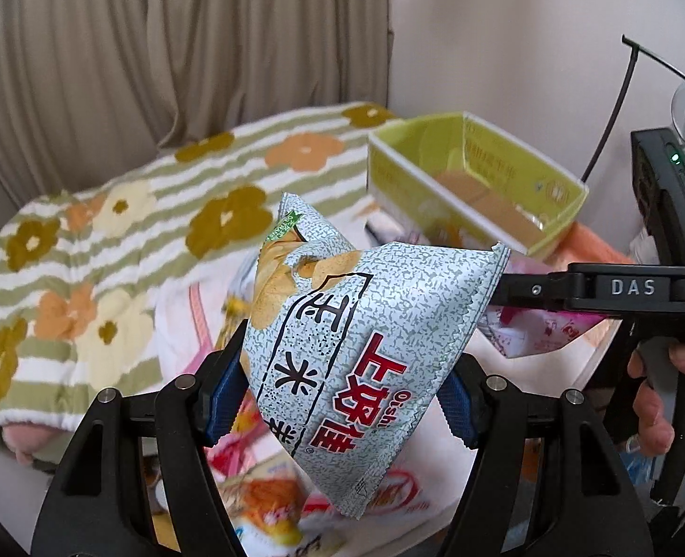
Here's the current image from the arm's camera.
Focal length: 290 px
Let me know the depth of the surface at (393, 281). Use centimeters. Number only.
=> 8.2
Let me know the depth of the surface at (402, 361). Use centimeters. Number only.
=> 7.9
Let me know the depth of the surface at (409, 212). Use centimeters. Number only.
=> 42.6
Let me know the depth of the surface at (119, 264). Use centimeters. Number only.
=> 67.9
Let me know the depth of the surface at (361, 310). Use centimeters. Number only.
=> 8.0
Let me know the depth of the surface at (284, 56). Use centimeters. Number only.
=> 106.9
